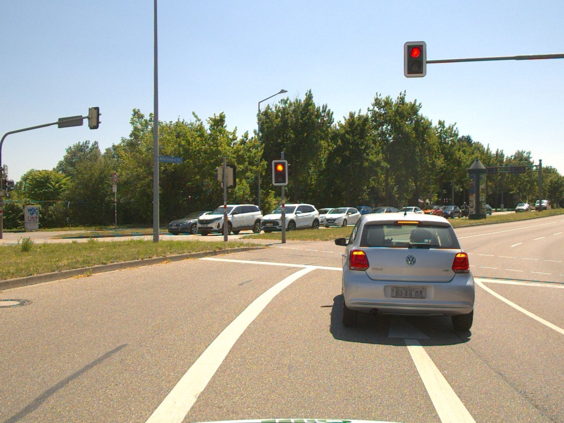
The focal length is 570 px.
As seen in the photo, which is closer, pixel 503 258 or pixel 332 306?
pixel 332 306

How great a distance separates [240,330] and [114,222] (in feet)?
121

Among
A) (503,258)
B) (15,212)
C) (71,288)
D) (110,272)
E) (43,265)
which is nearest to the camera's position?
(71,288)

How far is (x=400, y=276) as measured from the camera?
6982 millimetres

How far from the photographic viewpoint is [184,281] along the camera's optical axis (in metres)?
11.7

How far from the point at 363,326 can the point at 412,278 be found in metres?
0.95

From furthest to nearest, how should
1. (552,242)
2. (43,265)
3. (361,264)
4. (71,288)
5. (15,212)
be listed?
(15,212), (552,242), (43,265), (71,288), (361,264)

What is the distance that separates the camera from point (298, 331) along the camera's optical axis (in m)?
7.14

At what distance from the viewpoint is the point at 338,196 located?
66643mm

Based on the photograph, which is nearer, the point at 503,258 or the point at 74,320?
the point at 74,320

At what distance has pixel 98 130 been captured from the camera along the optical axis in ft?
88.6

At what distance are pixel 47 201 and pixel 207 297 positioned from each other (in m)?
34.1

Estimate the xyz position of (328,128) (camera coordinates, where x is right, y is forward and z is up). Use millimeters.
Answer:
(3996, 48914, 6834)

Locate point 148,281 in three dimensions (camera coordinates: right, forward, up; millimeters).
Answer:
(-2717, 11598, -1371)

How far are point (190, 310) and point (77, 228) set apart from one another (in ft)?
103

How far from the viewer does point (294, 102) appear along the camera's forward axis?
47433 mm

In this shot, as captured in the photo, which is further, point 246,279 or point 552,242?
point 552,242

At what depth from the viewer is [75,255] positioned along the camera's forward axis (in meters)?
14.9

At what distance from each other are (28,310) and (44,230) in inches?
1157

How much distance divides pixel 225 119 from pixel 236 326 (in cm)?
3433

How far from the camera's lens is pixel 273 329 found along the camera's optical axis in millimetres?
7218

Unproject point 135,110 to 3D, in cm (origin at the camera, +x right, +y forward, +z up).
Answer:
(-1046, 4060, 686)

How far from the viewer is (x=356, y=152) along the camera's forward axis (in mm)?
56799
